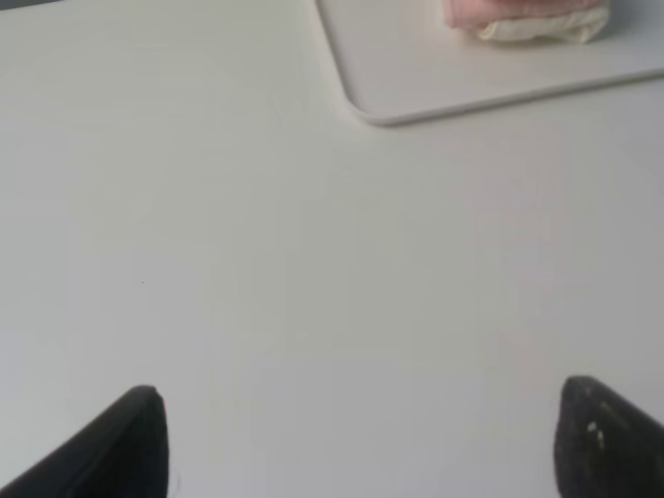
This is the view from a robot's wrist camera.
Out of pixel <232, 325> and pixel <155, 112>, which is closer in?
Pixel <232, 325>.
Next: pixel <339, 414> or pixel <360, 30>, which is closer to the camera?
Pixel <339, 414>.
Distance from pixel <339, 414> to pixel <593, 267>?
19.9 centimetres.
